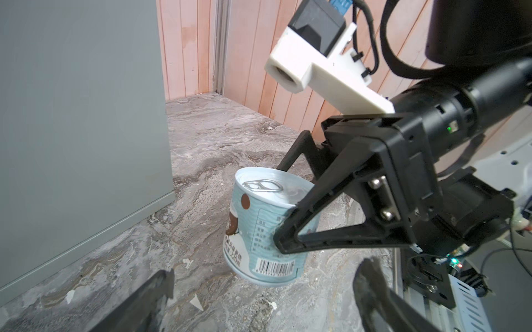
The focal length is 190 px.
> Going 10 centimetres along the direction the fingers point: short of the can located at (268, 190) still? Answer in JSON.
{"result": false}
